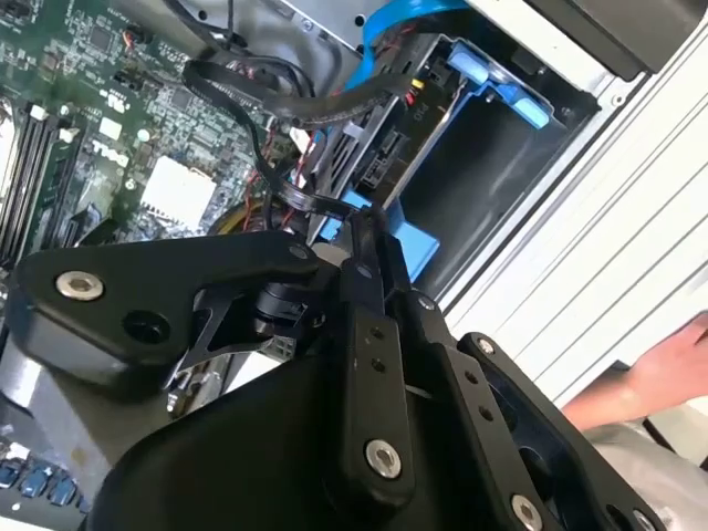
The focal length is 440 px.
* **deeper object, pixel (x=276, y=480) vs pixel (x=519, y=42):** pixel (x=519, y=42)
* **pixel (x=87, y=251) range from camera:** 7.8cm
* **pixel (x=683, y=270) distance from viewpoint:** 38.6cm
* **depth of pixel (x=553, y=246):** 37.3cm
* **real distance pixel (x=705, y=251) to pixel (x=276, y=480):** 44.8cm
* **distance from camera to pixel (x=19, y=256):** 34.3cm
